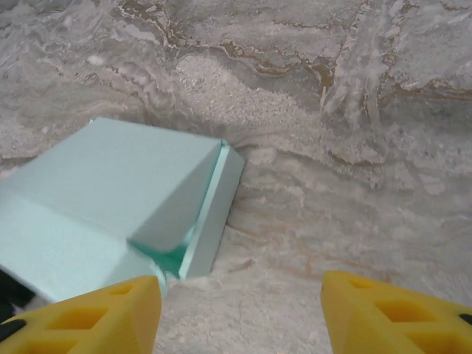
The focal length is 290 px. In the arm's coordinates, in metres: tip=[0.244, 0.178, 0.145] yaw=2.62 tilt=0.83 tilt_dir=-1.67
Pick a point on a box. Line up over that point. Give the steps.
Box: at (110, 184)
Spot straight below the gripper: (314, 273)
Gap right in the image ≈ -0.112 m
Gap up in the image ≈ 0.059 m
Image right, in the arm's axes = (cos(yaw), sin(yaw)) = (cos(2.62), sin(2.62)) = (-0.867, 0.498)
Image up, in the arm's axes = (-sin(yaw), cos(yaw)) = (-0.498, -0.867)
Move = gap right × image right + gap up × image up = -0.112 × (-0.867, 0.498) + 0.059 × (-0.498, -0.867) = (0.068, -0.107) m
Target = tip + move = (0.244, 0.178) + (0.068, -0.107) = (0.312, 0.071) m
Length of the move = √(0.068² + (-0.107)²) = 0.127 m
Lined up already (within 0.02 m)? 0.127 ≥ 0.02, so no
